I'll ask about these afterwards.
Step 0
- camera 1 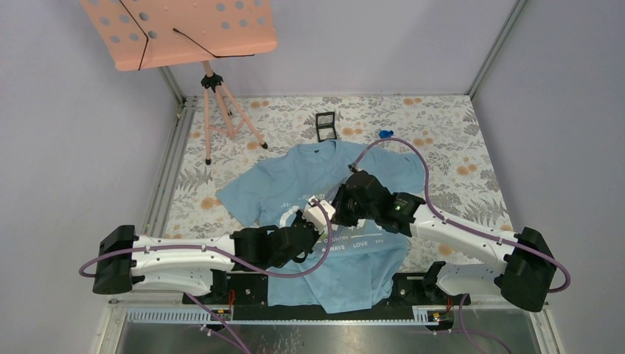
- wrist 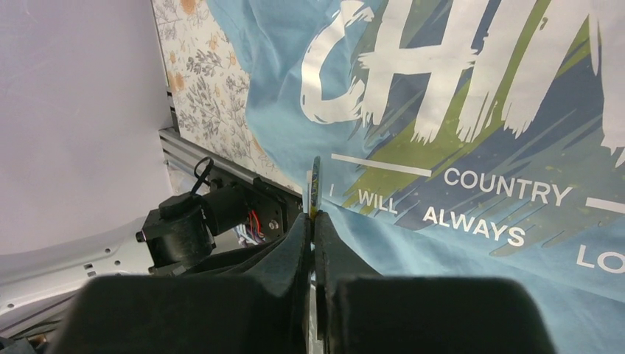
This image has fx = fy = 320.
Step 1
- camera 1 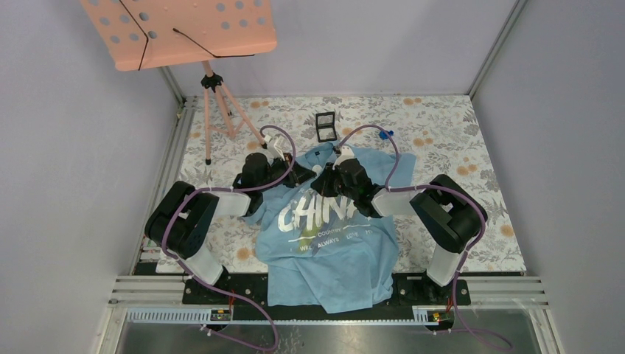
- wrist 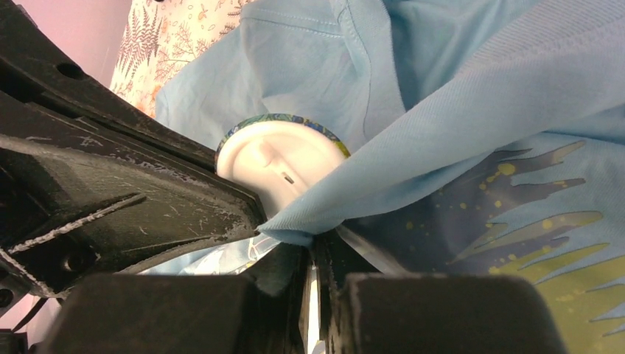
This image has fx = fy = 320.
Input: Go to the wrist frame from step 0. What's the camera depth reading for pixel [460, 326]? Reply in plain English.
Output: 31 millimetres, roughly.
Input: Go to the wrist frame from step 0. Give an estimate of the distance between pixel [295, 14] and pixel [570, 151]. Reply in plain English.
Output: 234 millimetres or so.
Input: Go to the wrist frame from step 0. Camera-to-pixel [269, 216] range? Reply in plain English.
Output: About 444 millimetres.
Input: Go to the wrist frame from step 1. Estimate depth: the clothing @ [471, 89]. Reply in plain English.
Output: Approximately 94 millimetres.
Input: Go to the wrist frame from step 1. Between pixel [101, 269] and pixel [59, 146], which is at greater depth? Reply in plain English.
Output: Pixel [101, 269] is further.
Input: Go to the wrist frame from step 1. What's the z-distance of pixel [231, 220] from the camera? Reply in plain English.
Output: Pixel [231, 220] sits about 93 millimetres away.
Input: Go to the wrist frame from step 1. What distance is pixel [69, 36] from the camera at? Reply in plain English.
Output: Depth: 483 millimetres.
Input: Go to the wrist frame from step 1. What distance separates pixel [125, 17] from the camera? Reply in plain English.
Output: Maybe 463 millimetres.
